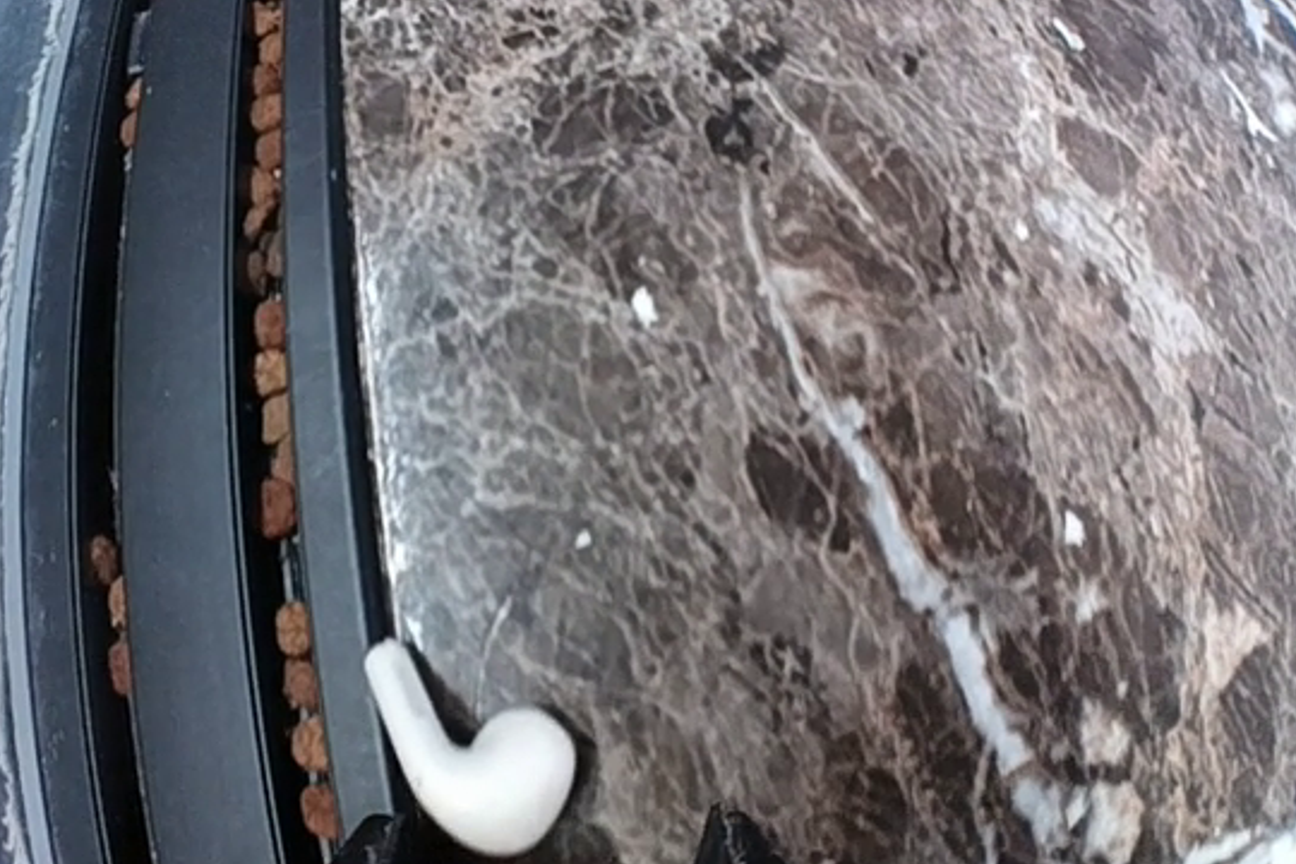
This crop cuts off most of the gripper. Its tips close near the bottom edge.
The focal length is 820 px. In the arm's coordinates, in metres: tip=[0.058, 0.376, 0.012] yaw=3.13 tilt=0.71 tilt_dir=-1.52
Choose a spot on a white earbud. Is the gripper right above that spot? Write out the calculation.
White earbud: at (495, 793)
Going straight down, the gripper lands at: (555, 846)
Gap right in the image ~ -0.006 m
Gap up in the image ~ 0.009 m
Image right, in the arm's axes = (cos(yaw), sin(yaw)) = (cos(3.13), sin(3.13)) = (-1.000, 0.012)
Image up, in the arm's axes = (-sin(yaw), cos(yaw)) = (-0.012, -1.000)
Move = gap right * image right + gap up * image up = -0.006 * (-1.000, 0.012) + 0.009 * (-0.012, -1.000) = (0.006, -0.009) m
Target = tip + move = (0.058, 0.376) + (0.006, -0.009) = (0.064, 0.367) m
Distance to move = sqrt(0.006**2 + (-0.009)**2) = 0.011 m
Lined up (within 0.02 m)? 0.011 < 0.02, so yes
